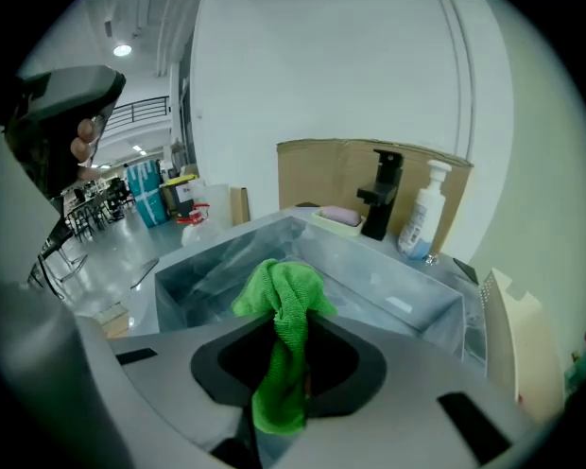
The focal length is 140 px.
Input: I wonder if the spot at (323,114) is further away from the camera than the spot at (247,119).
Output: no
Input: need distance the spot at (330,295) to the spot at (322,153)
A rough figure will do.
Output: About 40 centimetres.
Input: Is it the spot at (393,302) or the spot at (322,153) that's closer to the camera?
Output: Closer: the spot at (393,302)
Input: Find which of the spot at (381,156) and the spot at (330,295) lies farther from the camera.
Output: Farther: the spot at (330,295)
